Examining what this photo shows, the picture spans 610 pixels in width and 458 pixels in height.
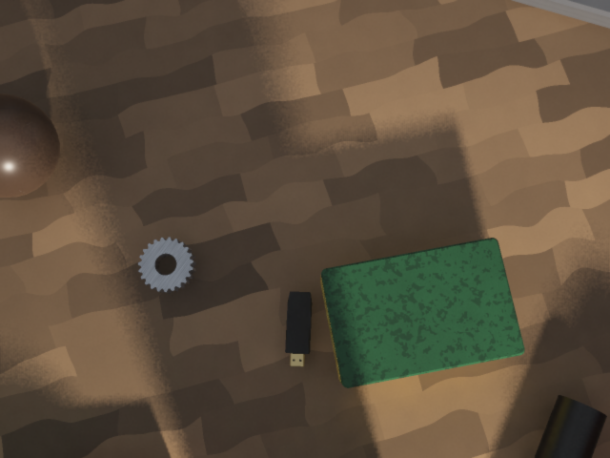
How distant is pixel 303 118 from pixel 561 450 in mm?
230

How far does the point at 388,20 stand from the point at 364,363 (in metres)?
0.21

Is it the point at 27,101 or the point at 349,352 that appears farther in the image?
the point at 27,101

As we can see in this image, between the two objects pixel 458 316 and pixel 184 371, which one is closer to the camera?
pixel 458 316

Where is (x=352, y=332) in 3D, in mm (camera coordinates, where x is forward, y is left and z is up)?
(306, -24, -53)

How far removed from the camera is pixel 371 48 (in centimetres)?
37.1

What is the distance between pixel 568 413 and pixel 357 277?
0.425 ft

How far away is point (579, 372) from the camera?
0.34m

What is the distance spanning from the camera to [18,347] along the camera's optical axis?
339mm

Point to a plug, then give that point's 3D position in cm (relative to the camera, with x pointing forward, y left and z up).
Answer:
(298,327), at (33.2, 0.3, -5.5)

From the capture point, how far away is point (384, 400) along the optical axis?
333mm

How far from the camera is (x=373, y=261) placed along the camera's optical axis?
1.027ft

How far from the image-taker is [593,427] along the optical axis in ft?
1.00

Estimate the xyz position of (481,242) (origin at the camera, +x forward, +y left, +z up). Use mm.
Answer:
(314, -93, -7)

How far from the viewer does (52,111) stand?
1.197 feet

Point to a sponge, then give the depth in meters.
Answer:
(420, 312), 0.308 meters

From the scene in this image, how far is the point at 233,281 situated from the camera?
34.6 cm

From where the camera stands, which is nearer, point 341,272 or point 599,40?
point 341,272

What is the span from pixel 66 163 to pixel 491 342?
262 millimetres
